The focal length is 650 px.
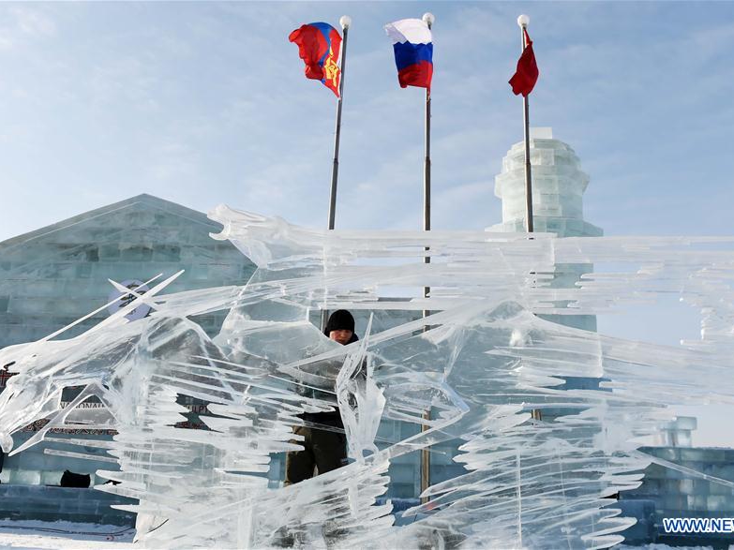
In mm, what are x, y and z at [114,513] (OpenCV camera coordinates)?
(-2925, 2777, 7617)

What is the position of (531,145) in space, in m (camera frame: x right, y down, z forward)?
(2.51, -1.97, 9.77)

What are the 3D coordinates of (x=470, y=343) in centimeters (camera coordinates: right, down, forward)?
(54, 36, 339)

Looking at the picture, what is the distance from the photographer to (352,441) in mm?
3145

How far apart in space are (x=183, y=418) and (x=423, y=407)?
4.07 ft

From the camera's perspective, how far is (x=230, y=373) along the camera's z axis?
3.31m

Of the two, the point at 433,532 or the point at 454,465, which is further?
the point at 454,465

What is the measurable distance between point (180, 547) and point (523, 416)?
6.03 ft

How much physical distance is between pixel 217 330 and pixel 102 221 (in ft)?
8.58

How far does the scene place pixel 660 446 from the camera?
793cm

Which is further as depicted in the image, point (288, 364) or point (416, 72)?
point (416, 72)

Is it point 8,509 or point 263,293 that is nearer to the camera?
point 263,293

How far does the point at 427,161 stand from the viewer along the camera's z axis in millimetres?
7823

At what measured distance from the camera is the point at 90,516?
7.65 metres

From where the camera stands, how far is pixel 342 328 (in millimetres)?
3690

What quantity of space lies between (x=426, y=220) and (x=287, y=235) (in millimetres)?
4305

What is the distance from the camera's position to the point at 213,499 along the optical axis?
3270mm

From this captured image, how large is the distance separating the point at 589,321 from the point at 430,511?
19.0ft

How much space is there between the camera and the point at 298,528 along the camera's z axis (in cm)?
322

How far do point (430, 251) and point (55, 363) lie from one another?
79.7 inches

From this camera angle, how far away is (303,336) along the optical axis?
345cm
